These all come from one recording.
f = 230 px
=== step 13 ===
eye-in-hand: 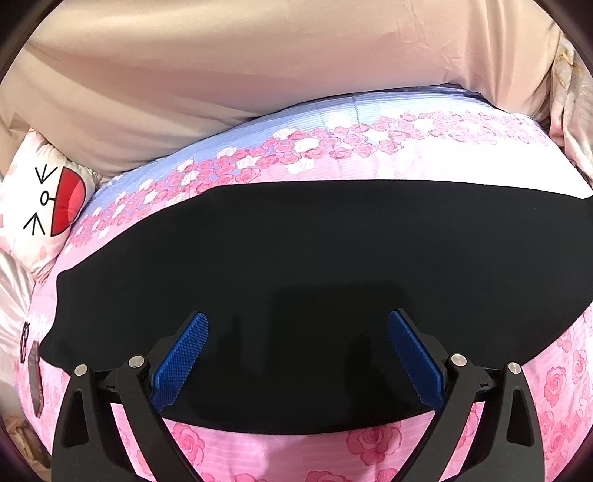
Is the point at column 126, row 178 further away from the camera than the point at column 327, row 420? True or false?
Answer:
true
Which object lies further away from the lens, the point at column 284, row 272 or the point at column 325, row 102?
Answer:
the point at column 325, row 102
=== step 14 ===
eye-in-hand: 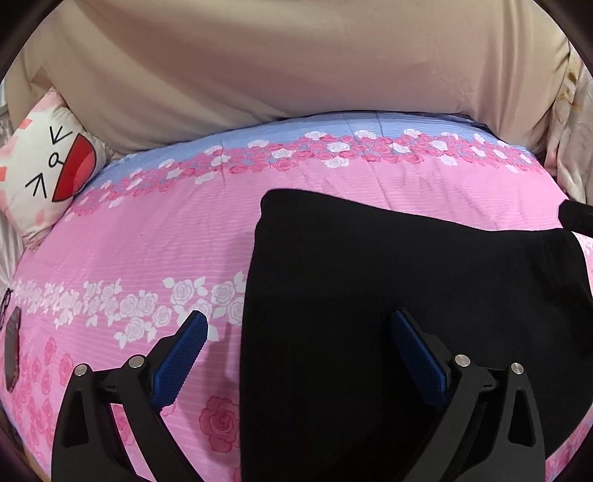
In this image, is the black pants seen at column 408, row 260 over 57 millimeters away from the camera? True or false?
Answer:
true
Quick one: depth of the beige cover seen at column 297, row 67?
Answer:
288 millimeters
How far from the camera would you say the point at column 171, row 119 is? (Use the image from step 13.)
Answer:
349 millimeters
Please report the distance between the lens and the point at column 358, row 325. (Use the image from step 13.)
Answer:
140 millimeters
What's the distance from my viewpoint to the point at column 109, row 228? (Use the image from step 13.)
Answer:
329 millimeters
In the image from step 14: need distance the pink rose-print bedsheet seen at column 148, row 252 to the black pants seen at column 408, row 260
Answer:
247 millimeters
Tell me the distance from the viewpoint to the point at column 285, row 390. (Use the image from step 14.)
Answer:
83 millimeters
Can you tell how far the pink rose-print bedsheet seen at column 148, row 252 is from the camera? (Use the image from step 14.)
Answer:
215 millimeters
